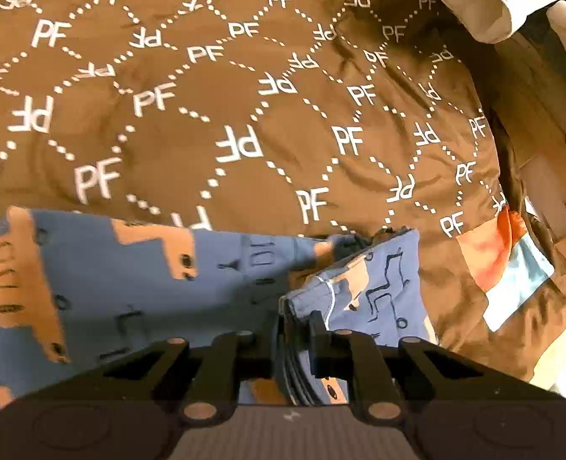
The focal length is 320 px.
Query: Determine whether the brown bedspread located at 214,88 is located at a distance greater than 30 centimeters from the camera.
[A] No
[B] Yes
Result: A
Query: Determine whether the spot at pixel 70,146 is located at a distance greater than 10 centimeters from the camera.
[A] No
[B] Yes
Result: B
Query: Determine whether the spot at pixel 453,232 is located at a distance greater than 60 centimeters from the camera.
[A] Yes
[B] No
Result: B
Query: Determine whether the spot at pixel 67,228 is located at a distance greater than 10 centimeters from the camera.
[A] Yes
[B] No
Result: A
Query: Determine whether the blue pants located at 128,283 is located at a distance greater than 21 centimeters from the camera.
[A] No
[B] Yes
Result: A
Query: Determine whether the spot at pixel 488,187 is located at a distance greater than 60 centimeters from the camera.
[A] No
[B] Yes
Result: A
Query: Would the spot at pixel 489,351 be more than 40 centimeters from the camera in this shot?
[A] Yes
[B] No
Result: B
